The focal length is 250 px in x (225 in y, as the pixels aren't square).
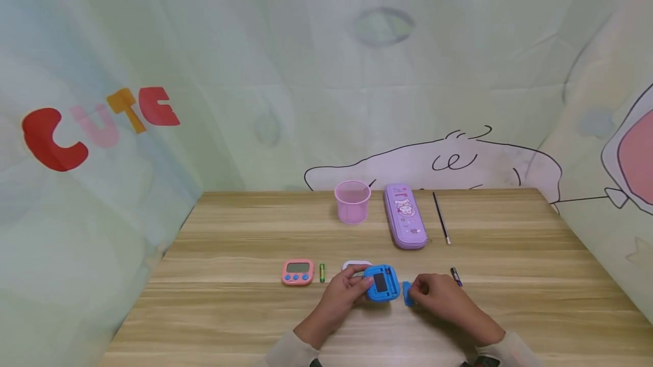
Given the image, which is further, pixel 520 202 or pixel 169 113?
pixel 520 202

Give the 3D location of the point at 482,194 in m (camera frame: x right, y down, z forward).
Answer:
(0.418, 0.033, 0.712)

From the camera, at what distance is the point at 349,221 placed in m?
0.65

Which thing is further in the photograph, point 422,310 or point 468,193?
point 468,193

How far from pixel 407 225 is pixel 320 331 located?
31.6 centimetres

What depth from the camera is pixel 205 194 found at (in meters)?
0.73

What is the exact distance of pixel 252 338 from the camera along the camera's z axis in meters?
0.45

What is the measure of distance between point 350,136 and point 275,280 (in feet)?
1.32

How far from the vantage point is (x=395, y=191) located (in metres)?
0.68

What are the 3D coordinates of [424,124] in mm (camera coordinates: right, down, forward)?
(206, -156, 586)

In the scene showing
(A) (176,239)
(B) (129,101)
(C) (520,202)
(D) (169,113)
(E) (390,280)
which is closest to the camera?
(E) (390,280)

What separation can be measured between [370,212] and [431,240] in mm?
171

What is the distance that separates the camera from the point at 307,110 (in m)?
0.56

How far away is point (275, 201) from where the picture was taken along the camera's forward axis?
71.9 cm

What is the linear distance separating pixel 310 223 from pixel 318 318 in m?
0.28

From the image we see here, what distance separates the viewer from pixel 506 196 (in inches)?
27.69

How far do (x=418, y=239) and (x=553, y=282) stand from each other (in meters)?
0.28

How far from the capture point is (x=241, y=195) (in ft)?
2.40

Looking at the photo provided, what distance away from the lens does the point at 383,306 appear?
1.636 feet

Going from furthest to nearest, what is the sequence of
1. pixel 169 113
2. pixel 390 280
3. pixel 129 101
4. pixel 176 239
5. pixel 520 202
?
pixel 520 202 → pixel 176 239 → pixel 169 113 → pixel 129 101 → pixel 390 280

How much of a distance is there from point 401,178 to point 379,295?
366 millimetres

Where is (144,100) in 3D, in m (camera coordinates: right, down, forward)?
(-0.408, -0.196, 0.530)

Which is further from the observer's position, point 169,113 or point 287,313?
point 169,113
